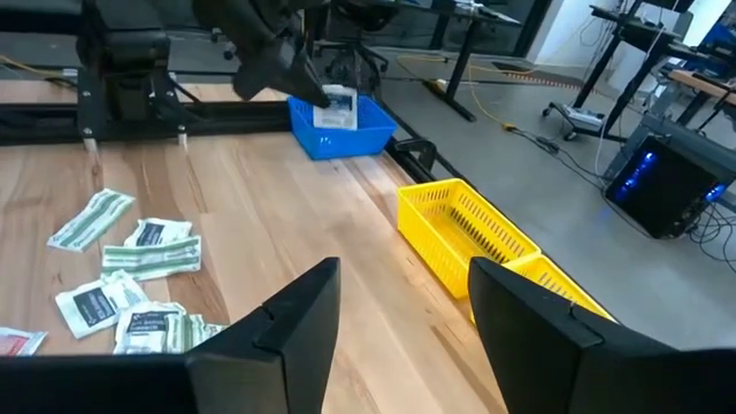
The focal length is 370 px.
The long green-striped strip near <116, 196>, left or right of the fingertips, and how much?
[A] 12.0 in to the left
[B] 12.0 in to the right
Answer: [A]
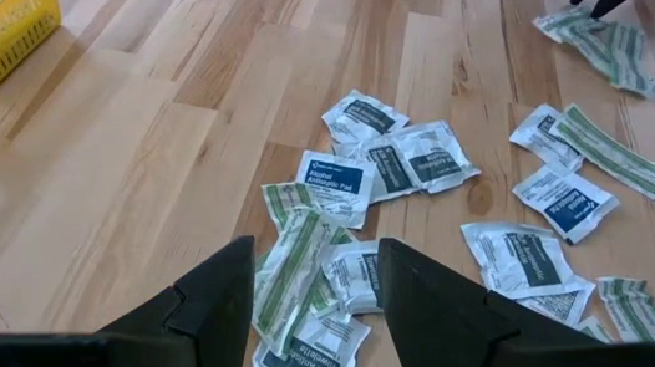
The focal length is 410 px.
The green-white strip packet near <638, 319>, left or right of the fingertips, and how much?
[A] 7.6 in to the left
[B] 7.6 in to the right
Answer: [B]
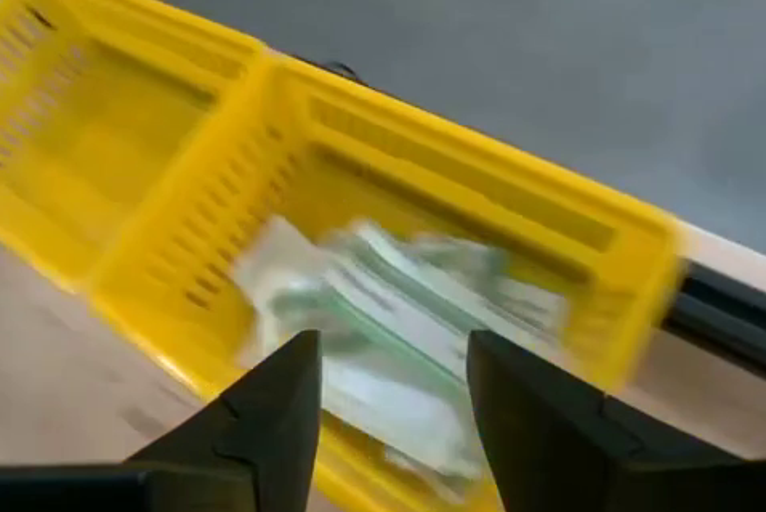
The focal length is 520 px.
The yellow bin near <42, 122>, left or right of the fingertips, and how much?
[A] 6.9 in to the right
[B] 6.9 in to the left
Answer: [B]
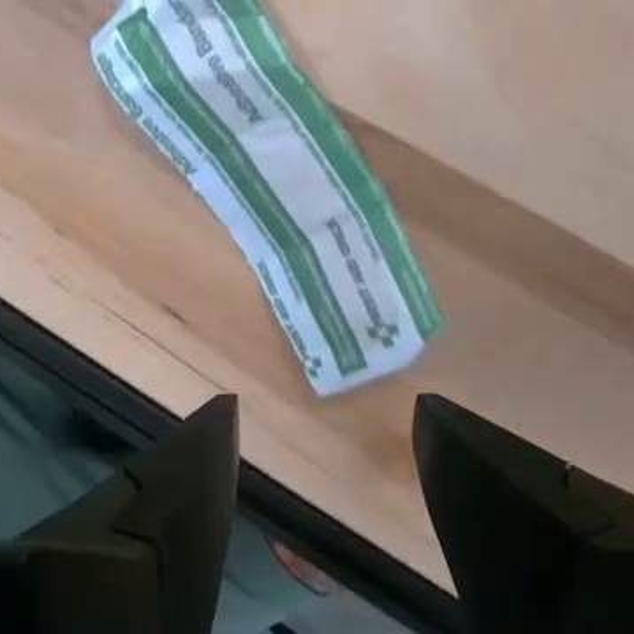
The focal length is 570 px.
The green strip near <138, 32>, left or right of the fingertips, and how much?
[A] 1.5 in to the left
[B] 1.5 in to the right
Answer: [A]
